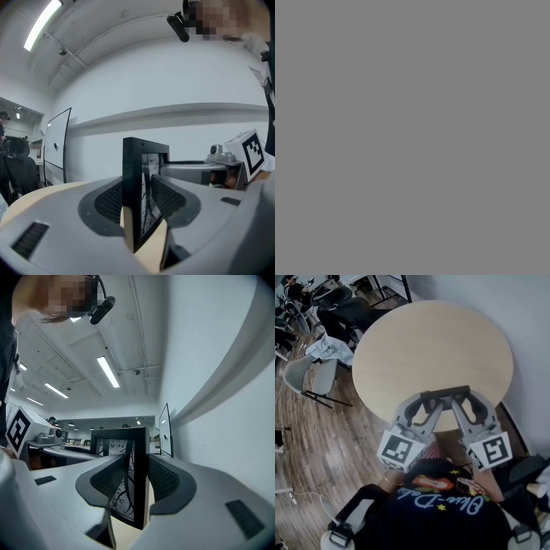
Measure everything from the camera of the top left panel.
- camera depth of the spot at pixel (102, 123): 108.0 centimeters.
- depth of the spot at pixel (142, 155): 10.3 centimeters.
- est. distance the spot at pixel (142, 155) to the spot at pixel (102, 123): 112.1 centimeters.
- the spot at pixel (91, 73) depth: 126.0 centimeters.
